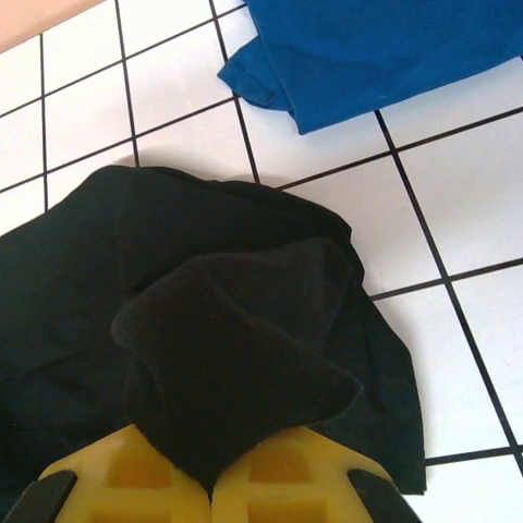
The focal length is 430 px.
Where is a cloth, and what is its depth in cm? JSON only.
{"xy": [328, 62], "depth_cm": 32.5}
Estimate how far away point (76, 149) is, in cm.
41.9
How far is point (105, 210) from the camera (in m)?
0.366
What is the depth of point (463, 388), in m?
0.249
